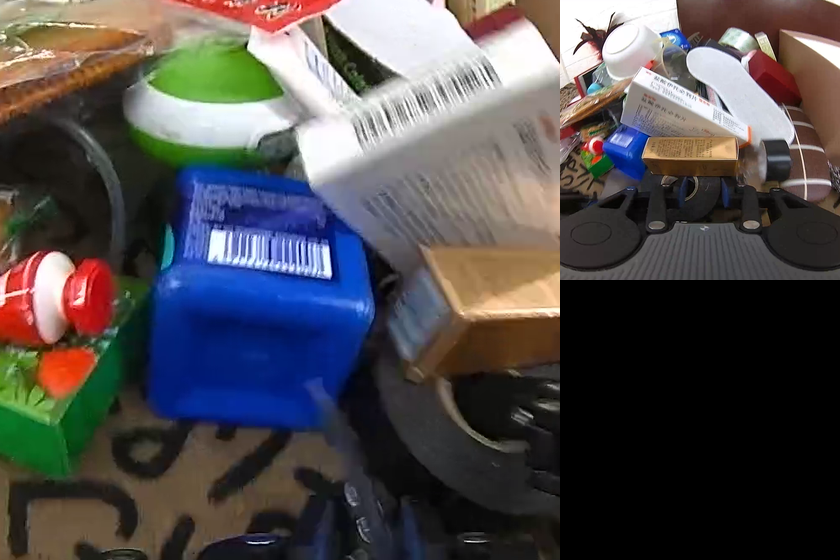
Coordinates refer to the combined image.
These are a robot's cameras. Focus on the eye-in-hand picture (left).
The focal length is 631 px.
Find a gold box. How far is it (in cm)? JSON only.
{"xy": [513, 308], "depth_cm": 16.5}
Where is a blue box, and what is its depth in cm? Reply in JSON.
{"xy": [261, 299], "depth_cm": 15.0}
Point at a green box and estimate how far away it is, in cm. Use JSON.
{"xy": [0, 400], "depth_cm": 13.2}
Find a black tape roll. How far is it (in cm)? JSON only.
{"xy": [421, 434], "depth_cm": 17.4}
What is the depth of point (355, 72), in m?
0.244
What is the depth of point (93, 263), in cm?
14.1
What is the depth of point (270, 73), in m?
0.171
